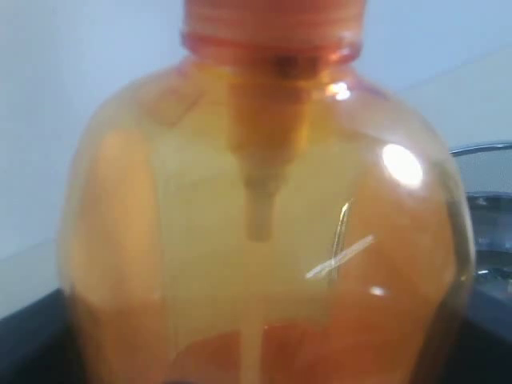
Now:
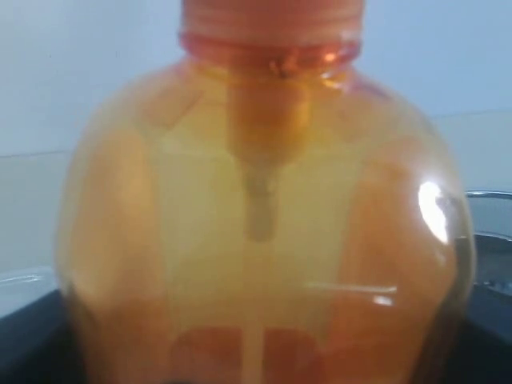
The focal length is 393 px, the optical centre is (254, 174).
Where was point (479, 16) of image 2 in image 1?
out of view
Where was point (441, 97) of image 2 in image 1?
[380, 70]
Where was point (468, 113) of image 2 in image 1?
[412, 76]
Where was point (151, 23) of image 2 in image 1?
[75, 88]
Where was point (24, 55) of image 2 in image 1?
out of view
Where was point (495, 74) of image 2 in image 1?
[423, 32]
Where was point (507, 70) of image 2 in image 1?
[433, 24]
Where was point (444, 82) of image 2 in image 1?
[377, 55]
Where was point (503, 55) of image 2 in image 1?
[424, 12]
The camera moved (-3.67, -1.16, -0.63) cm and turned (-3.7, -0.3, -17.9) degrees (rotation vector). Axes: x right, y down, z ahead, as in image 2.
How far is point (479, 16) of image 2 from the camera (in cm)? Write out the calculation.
In image 1: out of view, so can't triangulate
Depth ~ 46.7 cm
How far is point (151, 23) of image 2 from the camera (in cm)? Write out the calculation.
In image 1: (75, 88)
Lens distortion: small
Without the rotation = (75, 88) rotated by (3.7, 0.3, 17.9) degrees = (113, 10)
Shift in x = 113 - 151 = -38 px
Pixels from centre = 113 - 254 = -141 px
Depth = (focal length * move right - pixels from centre * move ahead) / shift = (393 * (-3.67) - (-141) * (-0.63)) / (-38) = (-1442.31 - 88.83) / (-38) = -1531.14 / (-38) = 40.3 cm
